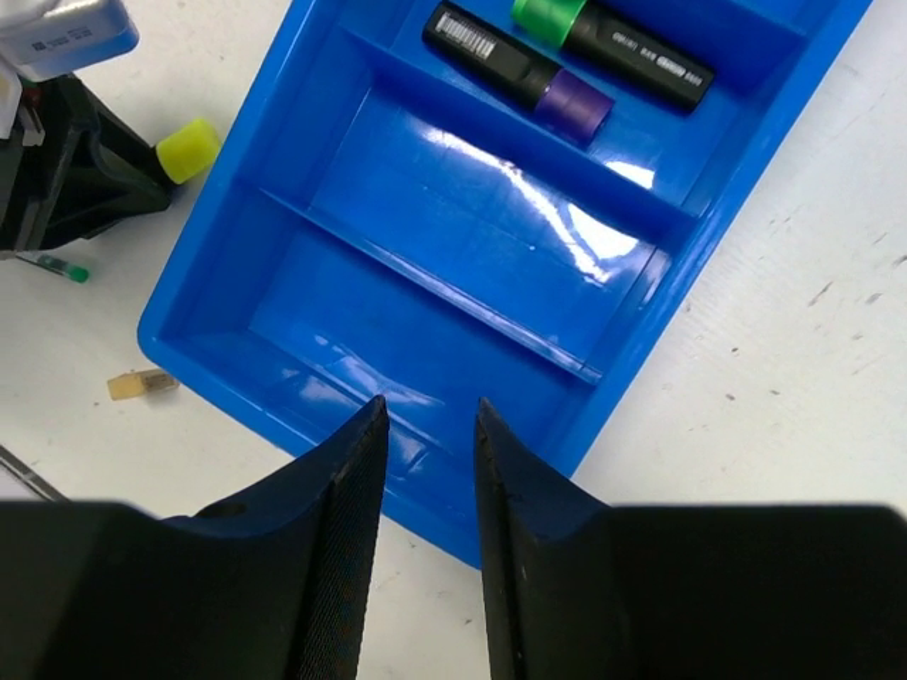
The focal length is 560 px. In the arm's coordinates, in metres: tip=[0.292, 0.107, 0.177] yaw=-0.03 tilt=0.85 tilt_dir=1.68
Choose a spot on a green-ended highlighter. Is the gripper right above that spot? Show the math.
Green-ended highlighter: pixel (610, 36)
Spot straight below the gripper: (487, 365)
Offset right in the image: about 0.061 m
Offset up in the image: about 0.165 m
Image right, in the arm's axes = (cos(yaw), sin(yaw)) = (cos(-0.03), sin(-0.03)) = (1.000, -0.030)
Image up, in the arm's axes = (-sin(yaw), cos(yaw)) = (0.030, 1.000)
Move = offset right * image right + offset up * image up = 0.061 * (1.000, -0.030) + 0.165 * (0.030, 1.000) = (0.066, 0.163) m
New position = tip + move = (0.292, 0.107) + (0.066, 0.163) = (0.358, 0.270) m
Distance to move = sqrt(0.066^2 + 0.163^2) = 0.176 m
Lined up (within 0.02 m)? 0.176 >= 0.02, so no
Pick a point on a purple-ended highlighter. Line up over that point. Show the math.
Purple-ended highlighter: pixel (516, 71)
Spot straight below the gripper: (487, 365)
Offset right in the image: about 0.015 m
Offset up in the image: about 0.151 m
Image right, in the arm's axes = (cos(yaw), sin(yaw)) = (cos(-0.03), sin(-0.03)) = (1.000, -0.030)
Image up, in the arm's axes = (-sin(yaw), cos(yaw)) = (0.030, 1.000)
Move = offset right * image right + offset up * image up = 0.015 * (1.000, -0.030) + 0.151 * (0.030, 1.000) = (0.020, 0.151) m
New position = tip + move = (0.292, 0.107) + (0.020, 0.151) = (0.312, 0.258) m
Distance to move = sqrt(0.020^2 + 0.151^2) = 0.152 m
Lined up before moving (within 0.02 m)? 0.152 >= 0.02, so no
